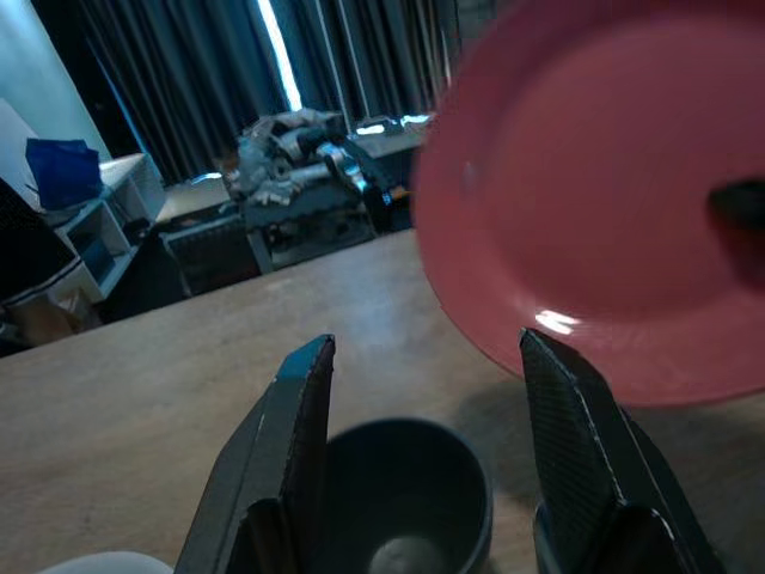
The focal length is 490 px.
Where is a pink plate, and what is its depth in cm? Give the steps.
Location: (593, 120)
Edge pixels: (416, 202), (705, 202)
Size in pixels = 705 − 416 = 289 px
Physical size ≈ 13.3 cm
Depth = focal length × physical size ÷ size in pixels = 490 × 13.3 ÷ 289 = 22.6 cm
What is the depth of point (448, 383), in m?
0.335
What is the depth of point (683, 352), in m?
0.208
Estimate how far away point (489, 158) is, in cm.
26.3
